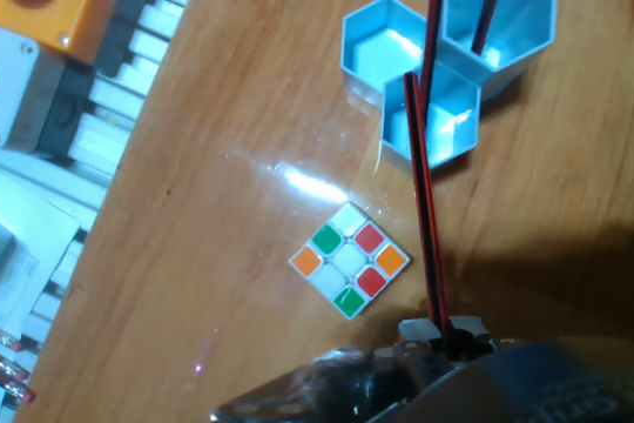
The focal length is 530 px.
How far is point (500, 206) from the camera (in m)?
0.384
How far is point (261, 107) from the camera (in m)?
0.392
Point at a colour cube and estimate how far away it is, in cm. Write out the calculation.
Pixel: (349, 260)
Endpoints: (319, 291), (381, 229)
Span in pixels = sqrt((381 - 319)^2 + (291 - 229)^2) = 88 px
Real span ≈ 5.4 cm
Distance from the camera = focal length * real span / span in pixels = 530 * 5.4 / 88 = 32.5 cm
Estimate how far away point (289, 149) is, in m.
0.390
